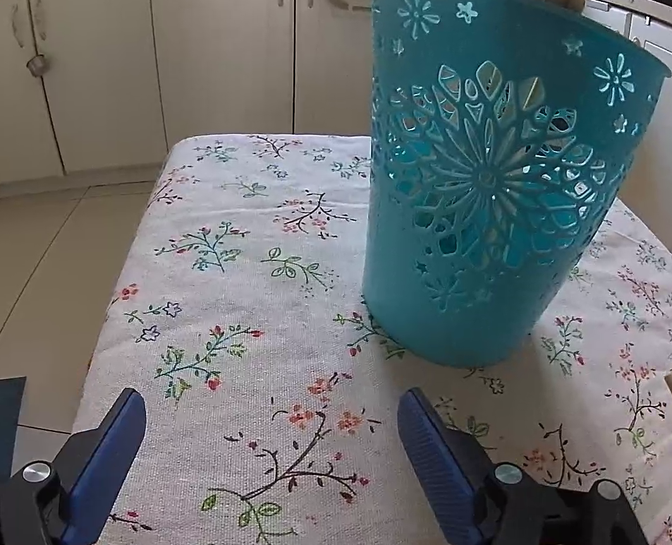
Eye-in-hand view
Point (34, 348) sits 23.1 inches from the camera.
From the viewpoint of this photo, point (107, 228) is 35.2 inches away.
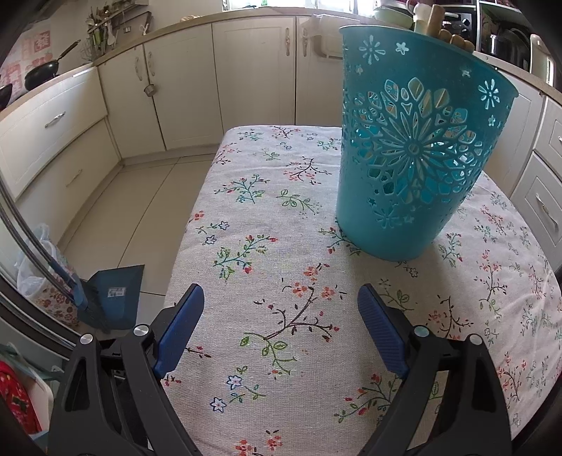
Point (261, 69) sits 30.3 inches from the camera.
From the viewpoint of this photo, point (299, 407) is 3.4 inches away.
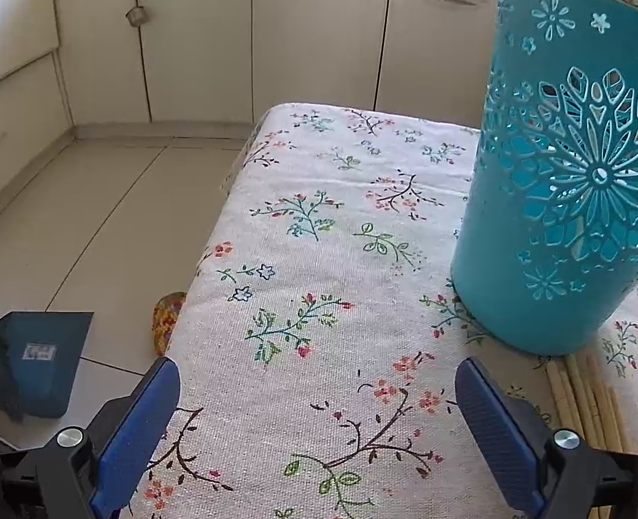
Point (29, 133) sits 34.7 inches from the camera.
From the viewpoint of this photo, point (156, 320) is 22.6 inches away.
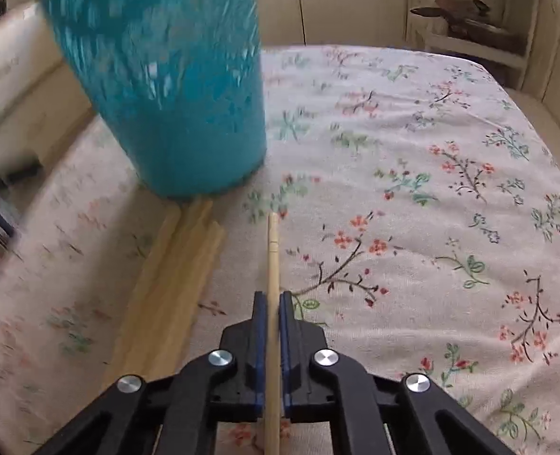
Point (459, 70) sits 10.7 inches from the camera.
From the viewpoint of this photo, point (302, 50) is 12.8 inches away.
